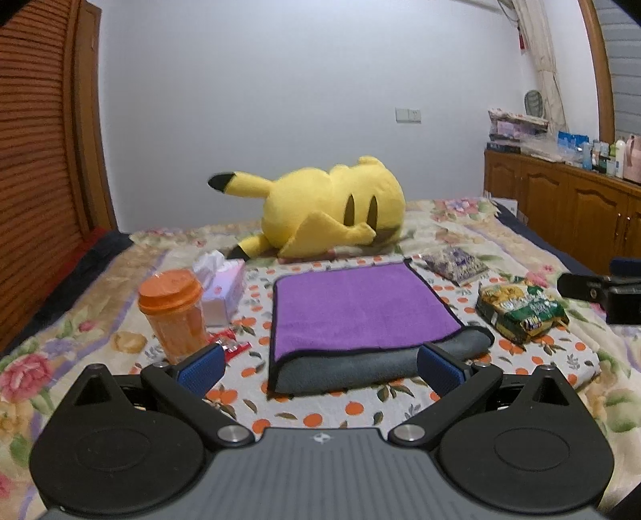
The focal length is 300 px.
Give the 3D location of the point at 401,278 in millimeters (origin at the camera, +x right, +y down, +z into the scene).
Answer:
(156, 3, 588)

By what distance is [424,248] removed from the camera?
2.588 ft

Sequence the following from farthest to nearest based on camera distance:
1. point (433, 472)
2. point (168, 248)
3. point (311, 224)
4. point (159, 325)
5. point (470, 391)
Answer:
point (168, 248), point (311, 224), point (159, 325), point (470, 391), point (433, 472)

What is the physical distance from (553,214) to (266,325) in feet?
5.146

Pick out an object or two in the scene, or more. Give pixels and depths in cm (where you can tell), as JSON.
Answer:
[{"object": "towel", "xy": [361, 308], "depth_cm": 49.5}, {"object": "yellow plush", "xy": [333, 212]}]

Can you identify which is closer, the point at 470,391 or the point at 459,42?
the point at 470,391

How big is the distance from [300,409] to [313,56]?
1.840m

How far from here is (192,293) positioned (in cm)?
31.5

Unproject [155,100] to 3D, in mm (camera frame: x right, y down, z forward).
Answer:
(-1049, -1100, 1394)

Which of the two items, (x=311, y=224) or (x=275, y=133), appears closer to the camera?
(x=311, y=224)

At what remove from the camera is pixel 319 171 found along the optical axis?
0.771 metres

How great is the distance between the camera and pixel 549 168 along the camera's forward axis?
1.176 metres

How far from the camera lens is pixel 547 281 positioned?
0.576 m

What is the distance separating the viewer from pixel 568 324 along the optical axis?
398mm

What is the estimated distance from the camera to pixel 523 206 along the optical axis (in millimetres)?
1470

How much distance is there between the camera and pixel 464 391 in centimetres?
7.7

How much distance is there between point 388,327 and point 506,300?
0.202m

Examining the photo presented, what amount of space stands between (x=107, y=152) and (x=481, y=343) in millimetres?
2198
